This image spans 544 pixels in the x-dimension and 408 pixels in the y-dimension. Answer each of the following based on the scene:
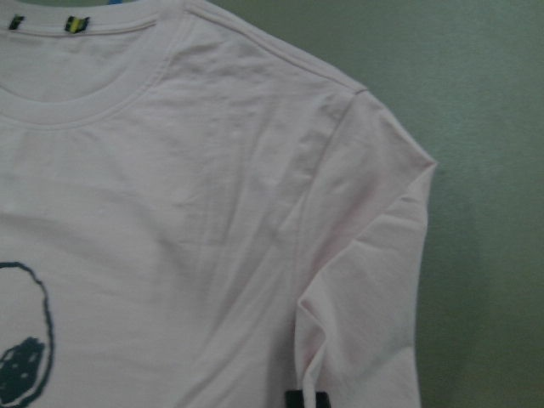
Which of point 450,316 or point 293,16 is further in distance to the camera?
point 293,16

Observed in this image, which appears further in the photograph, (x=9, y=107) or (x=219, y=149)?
(x=9, y=107)

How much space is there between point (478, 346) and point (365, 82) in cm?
15.4

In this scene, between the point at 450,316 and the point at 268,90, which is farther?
the point at 268,90

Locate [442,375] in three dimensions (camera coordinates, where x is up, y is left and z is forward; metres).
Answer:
(-0.082, -0.081, 0.187)

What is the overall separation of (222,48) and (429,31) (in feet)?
0.416

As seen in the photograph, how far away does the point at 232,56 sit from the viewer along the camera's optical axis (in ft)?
0.808

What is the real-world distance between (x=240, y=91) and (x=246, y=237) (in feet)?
0.297

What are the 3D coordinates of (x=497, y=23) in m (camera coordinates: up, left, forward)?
(0.106, -0.133, 0.231)

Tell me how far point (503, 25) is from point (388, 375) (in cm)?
20.7

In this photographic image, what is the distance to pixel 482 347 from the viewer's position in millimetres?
188

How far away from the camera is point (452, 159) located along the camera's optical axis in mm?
214

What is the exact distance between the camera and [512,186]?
0.206 metres

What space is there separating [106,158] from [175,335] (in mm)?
113

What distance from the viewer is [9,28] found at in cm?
27.5

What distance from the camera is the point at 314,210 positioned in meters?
0.215

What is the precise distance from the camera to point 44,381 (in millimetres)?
208

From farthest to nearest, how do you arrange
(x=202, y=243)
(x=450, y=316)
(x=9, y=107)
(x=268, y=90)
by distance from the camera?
(x=9, y=107) > (x=268, y=90) > (x=202, y=243) > (x=450, y=316)

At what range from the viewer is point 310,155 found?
0.732ft

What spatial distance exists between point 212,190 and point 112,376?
11.1 centimetres

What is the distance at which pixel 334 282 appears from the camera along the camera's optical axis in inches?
7.34

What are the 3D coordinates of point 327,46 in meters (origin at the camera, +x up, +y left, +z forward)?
(0.096, -0.034, 0.242)

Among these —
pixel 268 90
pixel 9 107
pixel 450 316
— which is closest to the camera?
pixel 450 316
